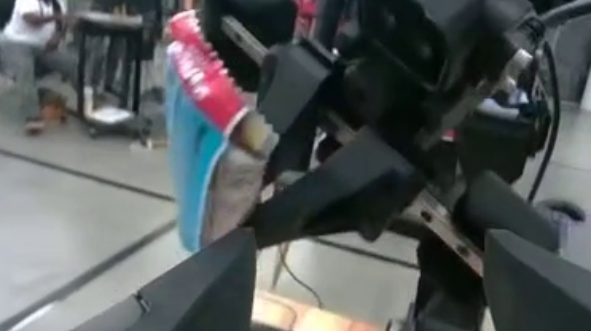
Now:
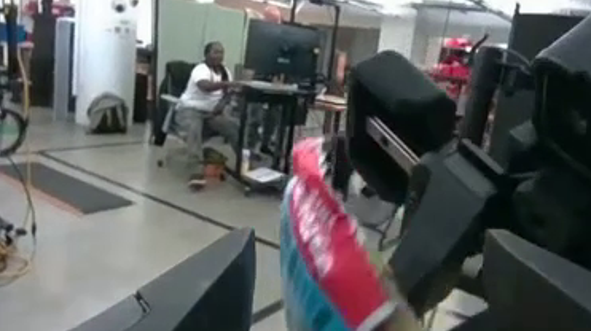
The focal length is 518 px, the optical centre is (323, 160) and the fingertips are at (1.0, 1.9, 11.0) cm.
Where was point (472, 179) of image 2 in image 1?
[311, 65]
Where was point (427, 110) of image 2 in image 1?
[274, 9]
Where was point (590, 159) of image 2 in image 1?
[395, 48]
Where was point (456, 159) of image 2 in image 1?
[298, 50]
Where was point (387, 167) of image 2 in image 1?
[241, 60]
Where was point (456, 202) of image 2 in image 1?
[298, 84]
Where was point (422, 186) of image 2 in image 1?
[271, 72]
